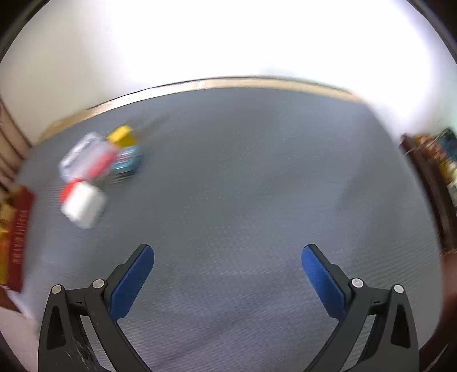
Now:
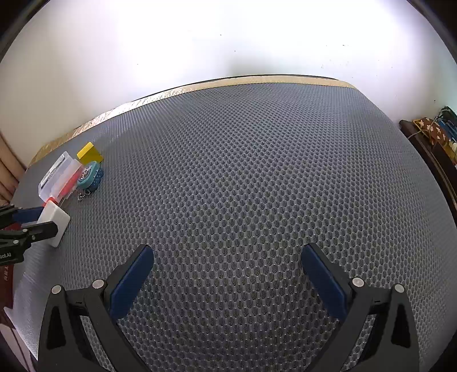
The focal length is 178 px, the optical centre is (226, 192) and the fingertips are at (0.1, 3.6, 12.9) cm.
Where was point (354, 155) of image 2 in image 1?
[357, 164]
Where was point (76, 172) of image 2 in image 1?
[108, 155]
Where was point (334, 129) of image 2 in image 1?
[342, 139]
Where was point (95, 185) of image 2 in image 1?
[135, 170]
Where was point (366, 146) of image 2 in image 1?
[368, 156]
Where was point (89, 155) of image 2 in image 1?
[126, 139]
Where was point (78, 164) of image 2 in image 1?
[110, 147]
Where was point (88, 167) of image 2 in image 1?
[127, 151]
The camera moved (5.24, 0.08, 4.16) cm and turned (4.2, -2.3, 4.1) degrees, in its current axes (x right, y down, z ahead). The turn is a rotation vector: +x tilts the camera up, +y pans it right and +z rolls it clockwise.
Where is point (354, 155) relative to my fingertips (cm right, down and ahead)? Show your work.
In image 1: (357, 164)
Lens distortion: too large to triangulate
Depth by eye ≈ 16.3 cm
Right of the camera ≈ 14.9 cm
Down from the camera ≈ -4.3 cm
From the fingertips = (right, down, depth) - fingertips = (14.9, -4.3, 16.3) - (0.1, 3.6, 12.9) = (14.8, -7.9, 3.4) cm
Between the fingers? no
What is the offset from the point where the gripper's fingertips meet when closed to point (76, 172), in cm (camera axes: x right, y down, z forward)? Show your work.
In image 1: (108, 155)
Lens distortion: too large to triangulate
Depth by eye ≈ 19.2 cm
Right of the camera ≈ -22.4 cm
Down from the camera ≈ -3.0 cm
From the fingertips = (right, down, depth) - fingertips = (-22.4, -3.0, 19.2) - (0.1, 3.6, 12.9) = (-22.5, -6.6, 6.3) cm
Between the fingers? no
